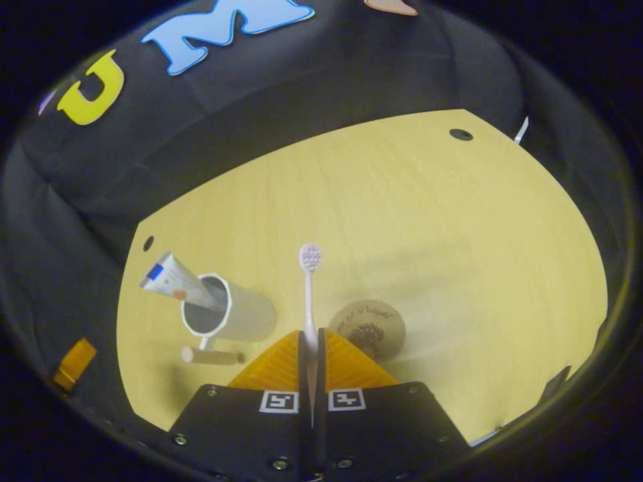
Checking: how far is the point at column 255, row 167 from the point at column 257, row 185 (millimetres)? They're about 92 millimetres apart.
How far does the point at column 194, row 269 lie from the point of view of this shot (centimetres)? Roughly 39 centimetres.
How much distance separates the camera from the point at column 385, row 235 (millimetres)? 309 millimetres, roughly.
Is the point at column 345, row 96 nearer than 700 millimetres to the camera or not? yep
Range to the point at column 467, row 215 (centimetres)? Somewhere near 28 centimetres.
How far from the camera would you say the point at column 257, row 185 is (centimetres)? I'd say 47 centimetres.
